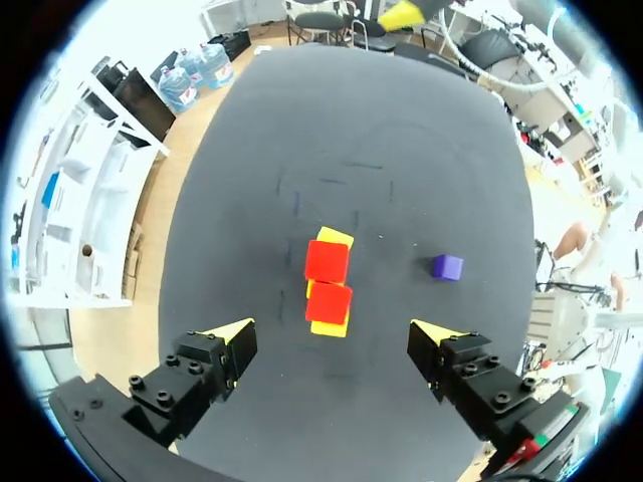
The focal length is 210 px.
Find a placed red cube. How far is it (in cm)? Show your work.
Pixel: (329, 301)
Opposite edges: (308, 300), (349, 307)
Span in the image = sqrt((349 - 308)^2 + (307 - 300)^2) = 42 px
Actual span ≈ 3.1 cm
Depth = focal length * actual span / span in the image = 210 * 3.1 / 42 = 15.5 cm
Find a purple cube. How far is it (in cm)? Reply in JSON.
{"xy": [447, 266], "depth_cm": 24.4}
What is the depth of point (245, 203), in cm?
28.6
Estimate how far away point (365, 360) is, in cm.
25.3
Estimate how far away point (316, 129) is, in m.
0.31
